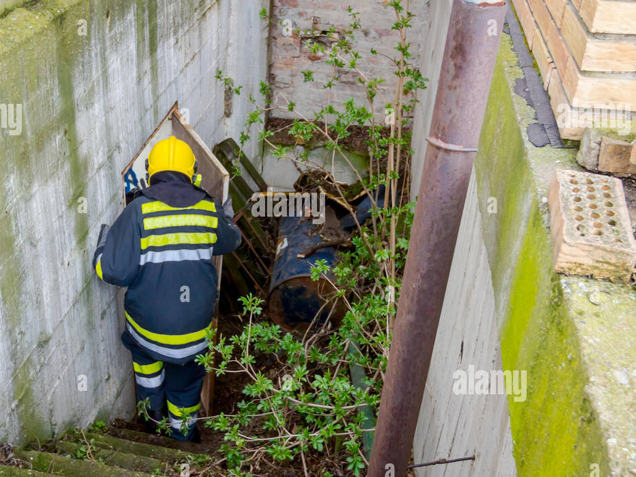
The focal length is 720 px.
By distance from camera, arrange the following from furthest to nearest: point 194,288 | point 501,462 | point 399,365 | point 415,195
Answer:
point 415,195 → point 194,288 → point 399,365 → point 501,462

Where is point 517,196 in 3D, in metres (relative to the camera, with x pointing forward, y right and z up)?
(2.31, 0.63, 0.13)

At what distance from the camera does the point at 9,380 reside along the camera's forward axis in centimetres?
347

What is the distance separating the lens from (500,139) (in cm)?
264

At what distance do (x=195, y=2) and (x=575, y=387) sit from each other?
4996 millimetres

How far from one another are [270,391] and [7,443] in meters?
1.83

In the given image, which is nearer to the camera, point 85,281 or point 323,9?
point 85,281

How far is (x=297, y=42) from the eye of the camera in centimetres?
735

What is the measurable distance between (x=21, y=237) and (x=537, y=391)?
259 centimetres

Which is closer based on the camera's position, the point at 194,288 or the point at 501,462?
the point at 501,462

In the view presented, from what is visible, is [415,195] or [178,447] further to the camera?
[415,195]

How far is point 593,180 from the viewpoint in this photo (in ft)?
6.93

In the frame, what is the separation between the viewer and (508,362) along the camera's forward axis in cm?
205

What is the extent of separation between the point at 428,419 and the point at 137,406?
7.85 ft

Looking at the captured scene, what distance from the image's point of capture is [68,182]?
12.6 ft

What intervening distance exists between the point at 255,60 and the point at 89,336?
12.8ft

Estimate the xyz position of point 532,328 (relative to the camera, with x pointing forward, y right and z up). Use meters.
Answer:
(1.91, 0.56, -0.24)

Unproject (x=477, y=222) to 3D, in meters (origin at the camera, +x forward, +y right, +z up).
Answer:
(2.90, 0.64, 0.06)

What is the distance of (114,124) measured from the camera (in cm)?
434

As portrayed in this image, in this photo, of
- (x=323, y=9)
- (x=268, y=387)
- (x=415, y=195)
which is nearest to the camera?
(x=268, y=387)

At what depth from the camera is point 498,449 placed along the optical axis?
211 cm

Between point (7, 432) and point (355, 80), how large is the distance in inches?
200

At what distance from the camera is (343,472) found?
408 cm
